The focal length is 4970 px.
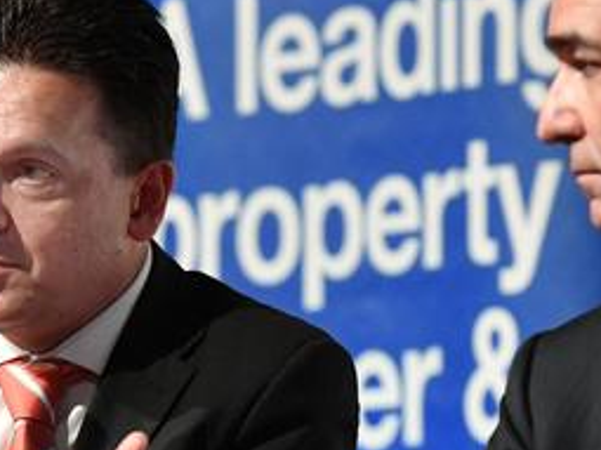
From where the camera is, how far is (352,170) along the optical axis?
30.1 feet

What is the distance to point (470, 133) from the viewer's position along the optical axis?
8.88 meters

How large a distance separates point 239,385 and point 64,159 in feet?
1.10

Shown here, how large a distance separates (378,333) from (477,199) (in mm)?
367

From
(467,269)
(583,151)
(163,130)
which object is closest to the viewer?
(583,151)

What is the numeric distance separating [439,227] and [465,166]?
130mm

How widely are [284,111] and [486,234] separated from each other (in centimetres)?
74

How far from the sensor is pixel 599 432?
511 cm

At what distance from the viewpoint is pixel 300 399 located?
573 centimetres

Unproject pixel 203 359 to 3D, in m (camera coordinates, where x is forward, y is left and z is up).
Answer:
(5.82, 0.11, -0.16)

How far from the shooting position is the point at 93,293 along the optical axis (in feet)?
19.2

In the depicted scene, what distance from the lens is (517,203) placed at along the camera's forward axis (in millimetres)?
8698

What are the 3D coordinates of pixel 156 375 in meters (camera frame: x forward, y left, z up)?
(5.76, 0.17, -0.17)

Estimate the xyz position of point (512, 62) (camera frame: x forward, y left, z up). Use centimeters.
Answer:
(880, -38, 29)

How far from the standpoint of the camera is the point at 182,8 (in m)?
9.66

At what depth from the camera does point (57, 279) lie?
5.76 metres

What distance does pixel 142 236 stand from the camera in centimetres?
600

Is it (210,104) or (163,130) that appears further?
(210,104)

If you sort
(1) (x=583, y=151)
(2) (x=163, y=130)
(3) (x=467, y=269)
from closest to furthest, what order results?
(1) (x=583, y=151), (2) (x=163, y=130), (3) (x=467, y=269)

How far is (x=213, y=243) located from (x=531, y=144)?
0.97 metres

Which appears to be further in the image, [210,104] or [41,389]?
[210,104]

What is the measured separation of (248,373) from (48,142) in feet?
1.16

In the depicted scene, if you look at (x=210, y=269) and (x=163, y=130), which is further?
(x=210, y=269)
